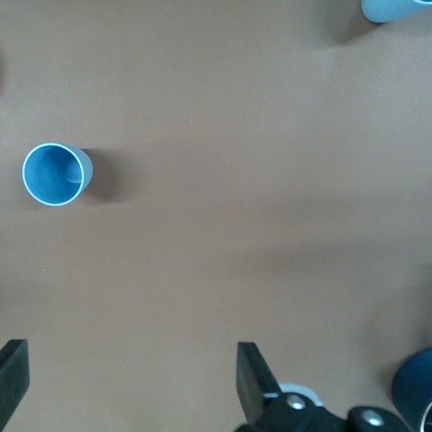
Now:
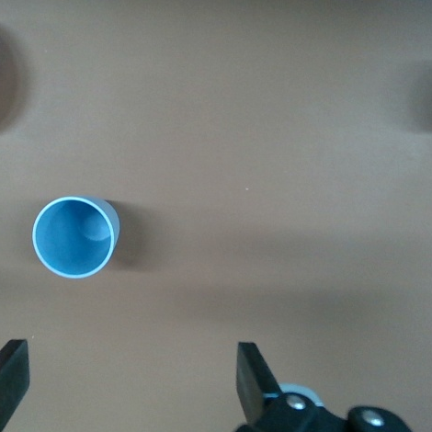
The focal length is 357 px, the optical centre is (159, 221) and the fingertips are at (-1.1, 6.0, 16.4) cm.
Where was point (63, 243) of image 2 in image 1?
[50, 183]
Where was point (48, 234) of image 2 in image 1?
[35, 175]
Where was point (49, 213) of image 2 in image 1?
[32, 159]
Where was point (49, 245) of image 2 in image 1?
[37, 183]
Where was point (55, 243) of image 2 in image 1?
[42, 181]
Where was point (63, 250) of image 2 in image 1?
[50, 188]
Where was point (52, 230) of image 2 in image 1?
[39, 172]
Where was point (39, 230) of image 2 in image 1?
[26, 172]
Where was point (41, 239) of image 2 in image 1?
[30, 179]
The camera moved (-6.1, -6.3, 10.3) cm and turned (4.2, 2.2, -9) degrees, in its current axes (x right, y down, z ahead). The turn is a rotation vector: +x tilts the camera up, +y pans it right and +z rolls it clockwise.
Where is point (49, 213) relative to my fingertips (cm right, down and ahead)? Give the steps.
Match in image 1: (32, 159)
Lens distortion: small
Without the rotation = (32, 159) rotated by (-4.2, -2.2, 9) degrees = (27, 165)
Parallax in y = 165 - 213 = -48 px
Pixels from centre = 165 - 221 = -56 px
Depth = (focal length · move down - pixels from centre · move ahead) / parallax = (357 · (-6.3) - (-56) · 10.3) / (-48) = (-2249.1 - (-576.8)) / (-48) = -1672.3 / (-48) = 34.8 cm
Right of the camera = (x - centre x) · depth / focal length = (49 - 159) · 34.8 / 357 = -10.7 cm
Down from the camera = (y - centre y) · depth / focal length = (213 - 221) · 34.8 / 357 = -0.8 cm
From the fingertips = (right, down, depth) - fingertips = (-10.7, -0.8, 34.8) - (-1.1, 6.0, 16.4) = (-9.6, -6.8, 18.4) cm
Between the fingers? no
